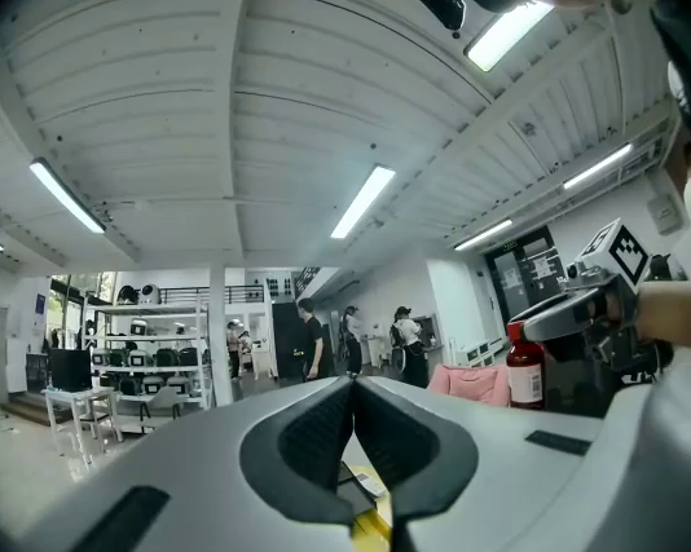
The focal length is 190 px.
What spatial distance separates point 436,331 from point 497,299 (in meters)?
2.564

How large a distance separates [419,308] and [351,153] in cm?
319.5

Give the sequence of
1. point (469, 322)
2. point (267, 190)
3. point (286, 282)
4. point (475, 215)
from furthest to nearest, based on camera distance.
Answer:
point (286, 282)
point (469, 322)
point (475, 215)
point (267, 190)

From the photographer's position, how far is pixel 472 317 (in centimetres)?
385.0

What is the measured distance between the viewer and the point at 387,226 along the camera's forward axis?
3.327 metres

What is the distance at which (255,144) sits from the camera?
1478 mm

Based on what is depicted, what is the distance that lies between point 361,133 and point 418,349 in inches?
129.67

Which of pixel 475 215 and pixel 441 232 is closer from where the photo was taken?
pixel 475 215

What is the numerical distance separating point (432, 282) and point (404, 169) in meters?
2.346

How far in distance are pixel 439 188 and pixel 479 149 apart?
75.0 centimetres

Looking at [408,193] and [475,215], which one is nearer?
[408,193]

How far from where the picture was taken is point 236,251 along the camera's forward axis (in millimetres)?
2936

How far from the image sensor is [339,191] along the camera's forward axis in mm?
2301

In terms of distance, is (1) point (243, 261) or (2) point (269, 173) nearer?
(2) point (269, 173)

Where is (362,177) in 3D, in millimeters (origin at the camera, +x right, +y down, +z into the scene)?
(196, -1134, 2111)

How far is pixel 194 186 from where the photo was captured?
5.741ft

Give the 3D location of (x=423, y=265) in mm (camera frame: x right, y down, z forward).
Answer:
(1581, -212, 3786)

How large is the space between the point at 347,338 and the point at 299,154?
3608 millimetres

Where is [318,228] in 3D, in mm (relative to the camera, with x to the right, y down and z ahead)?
(-420, -758, 3039)

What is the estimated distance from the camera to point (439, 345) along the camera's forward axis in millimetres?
3409

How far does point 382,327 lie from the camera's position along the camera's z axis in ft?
15.633

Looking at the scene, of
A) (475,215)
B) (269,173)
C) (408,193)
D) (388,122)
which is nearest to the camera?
(388,122)

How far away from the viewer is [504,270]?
4308 millimetres
